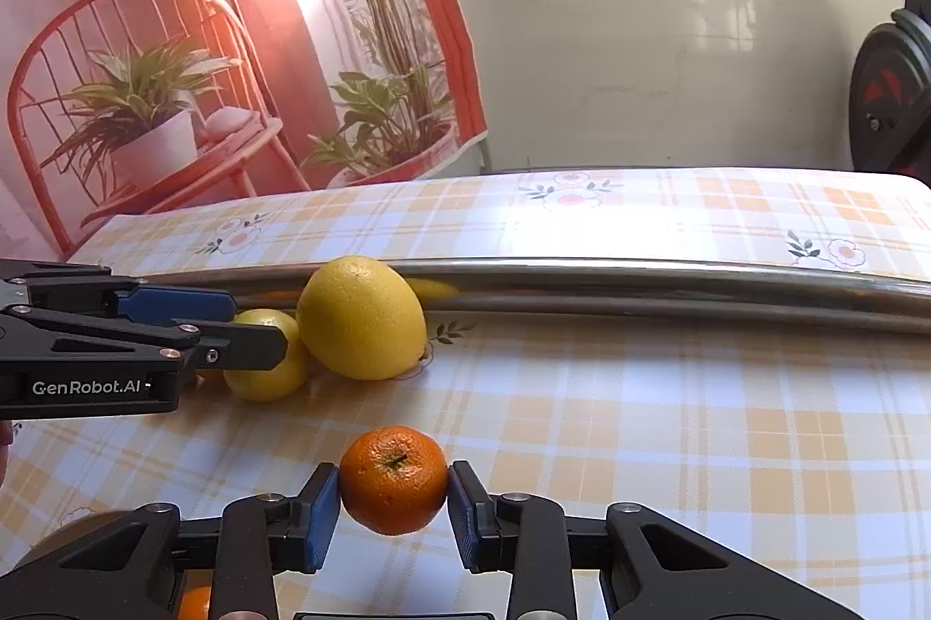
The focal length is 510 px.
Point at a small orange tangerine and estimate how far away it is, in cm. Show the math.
Position in the image: (394, 481)
Edge pixels: (393, 425), (393, 536)
Apparent span = 536 − 425 = 111 px
True span ≈ 3.0 cm
Depth = focal length × true span / apparent span = 510 × 3.0 / 111 = 13.8 cm
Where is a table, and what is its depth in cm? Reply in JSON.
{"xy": [691, 424], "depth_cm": 17.8}
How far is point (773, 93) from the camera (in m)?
0.857
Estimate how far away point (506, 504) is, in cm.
10.1
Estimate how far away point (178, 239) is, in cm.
45.3
